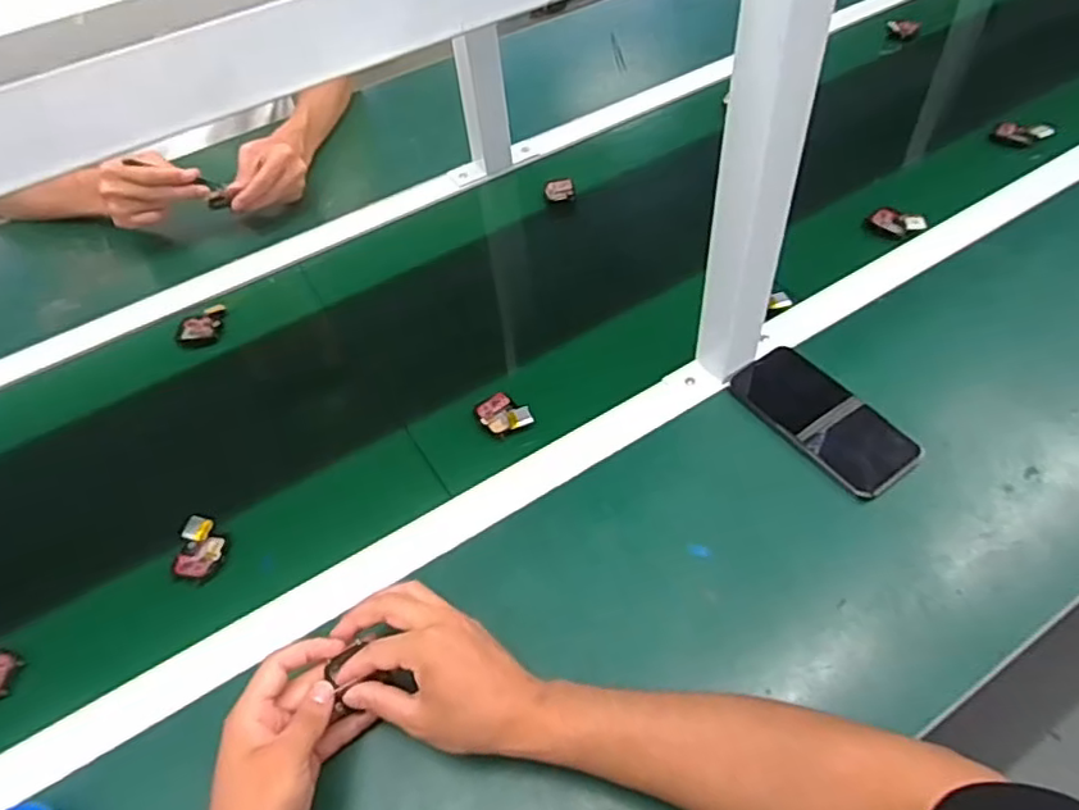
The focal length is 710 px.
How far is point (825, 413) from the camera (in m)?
0.620
